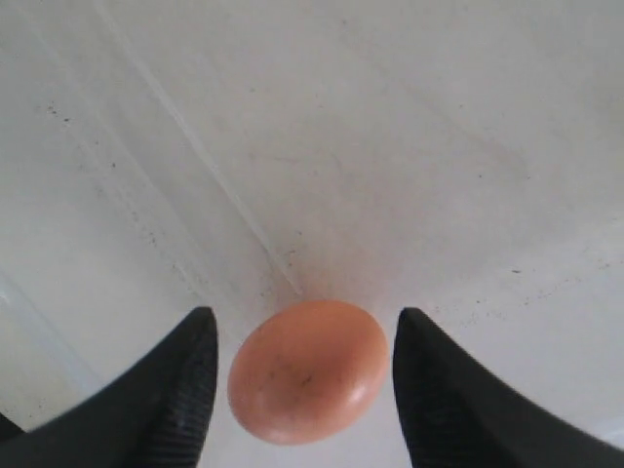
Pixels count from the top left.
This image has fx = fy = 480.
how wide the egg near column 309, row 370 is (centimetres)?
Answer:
Measured across, the egg near column 309, row 370 comes to 5.3 centimetres.
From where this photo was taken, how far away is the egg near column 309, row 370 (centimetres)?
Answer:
The estimated depth of the egg near column 309, row 370 from the camera is 14.0 centimetres.
